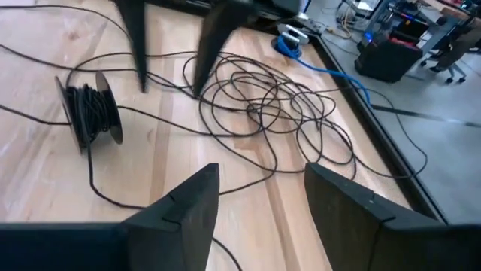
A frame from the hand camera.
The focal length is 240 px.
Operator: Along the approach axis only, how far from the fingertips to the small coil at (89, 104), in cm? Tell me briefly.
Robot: Approx. 9.7 centimetres.
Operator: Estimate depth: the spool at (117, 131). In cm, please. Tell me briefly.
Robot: Somewhere near 21.9 centimetres.
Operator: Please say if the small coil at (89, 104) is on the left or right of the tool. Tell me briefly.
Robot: Should be left.
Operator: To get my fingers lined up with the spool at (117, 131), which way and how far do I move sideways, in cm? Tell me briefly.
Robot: Estimate: 12.1 centimetres left.
